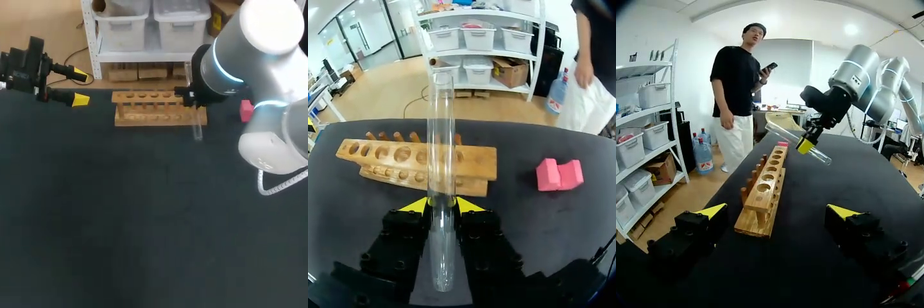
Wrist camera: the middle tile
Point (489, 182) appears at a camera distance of 21.3cm.
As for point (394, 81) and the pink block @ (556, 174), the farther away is point (394, 81).
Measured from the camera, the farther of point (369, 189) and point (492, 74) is point (492, 74).
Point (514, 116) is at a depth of 130.8cm.
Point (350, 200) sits 19.3cm from the camera.
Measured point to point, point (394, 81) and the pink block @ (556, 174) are 251.9cm apart.
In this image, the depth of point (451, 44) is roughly 94.7cm.
